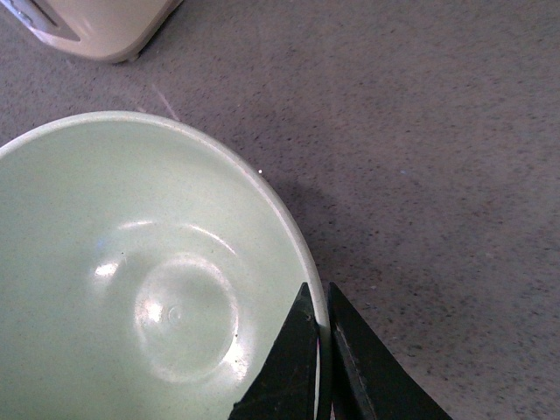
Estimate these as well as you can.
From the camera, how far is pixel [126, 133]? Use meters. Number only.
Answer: 0.107
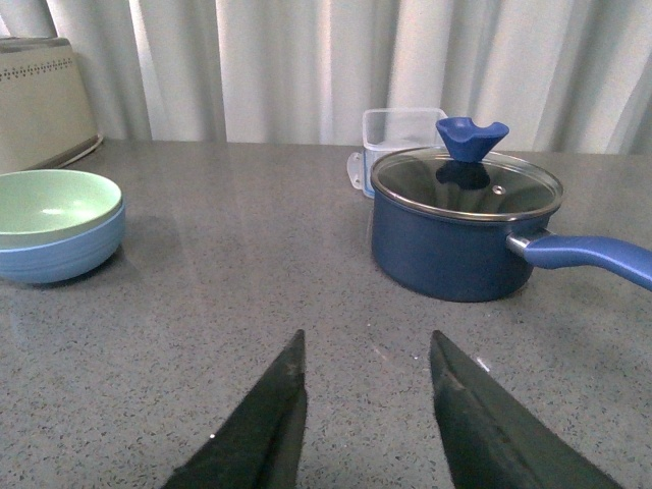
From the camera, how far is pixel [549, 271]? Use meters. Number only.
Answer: 0.407
